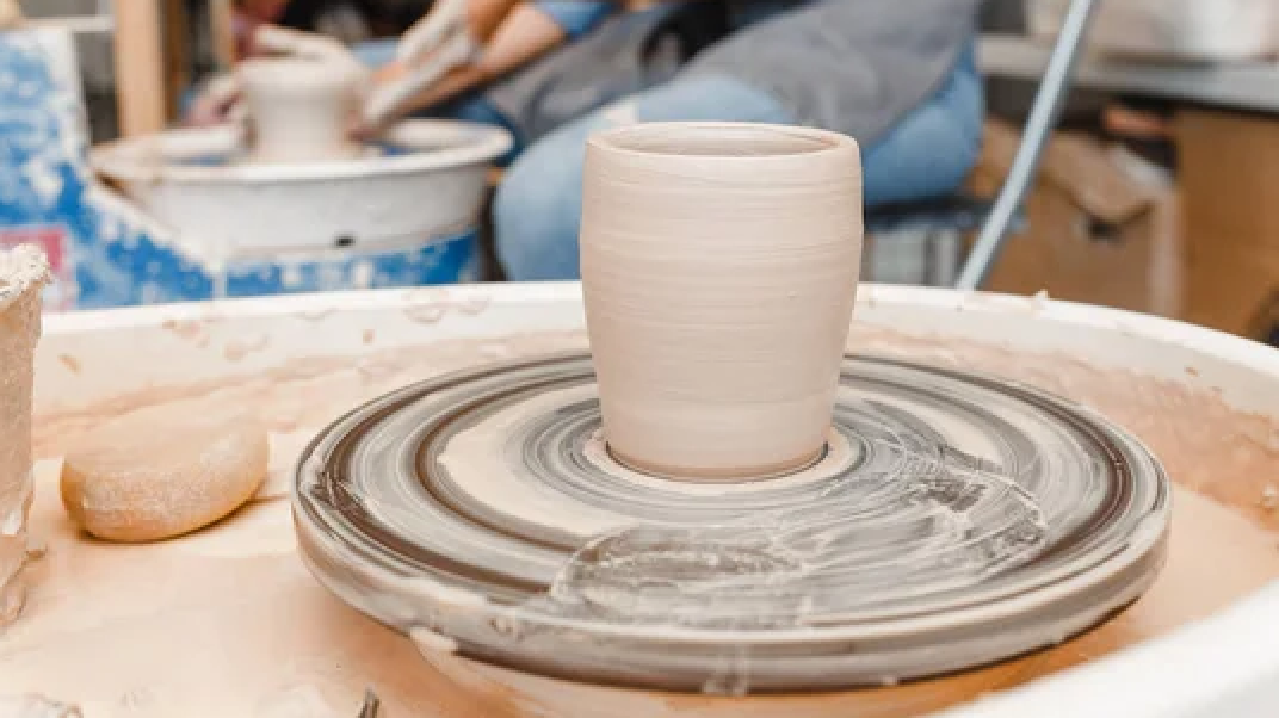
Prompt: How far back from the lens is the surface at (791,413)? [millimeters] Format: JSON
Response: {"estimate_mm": 708}

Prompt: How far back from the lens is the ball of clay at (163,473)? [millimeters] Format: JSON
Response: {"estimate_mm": 755}

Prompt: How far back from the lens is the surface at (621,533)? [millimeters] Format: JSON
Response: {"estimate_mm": 662}

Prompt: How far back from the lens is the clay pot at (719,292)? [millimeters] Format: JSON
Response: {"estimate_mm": 692}

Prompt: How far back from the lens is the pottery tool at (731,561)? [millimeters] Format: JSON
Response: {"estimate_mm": 641}

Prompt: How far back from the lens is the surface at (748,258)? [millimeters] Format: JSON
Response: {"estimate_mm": 687}

